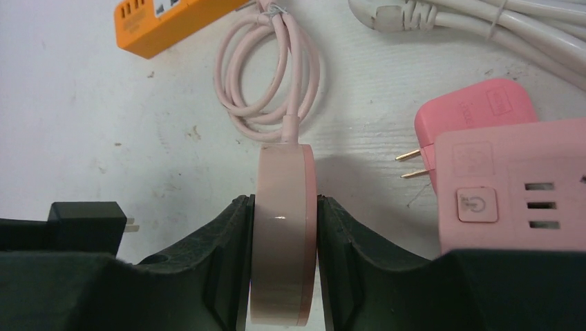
1. Tell me the along-axis distance from the gripper's tips to the orange power strip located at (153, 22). (in centimeters)
20.1 centimetres
2. Quick one: lateral offset from the jaws to the pink adapter located at (511, 168), in centimeters?
right 8.1 centimetres
3. Sideways move to line up with the orange power strip, please. (in centimeters)
left 12.5 centimetres
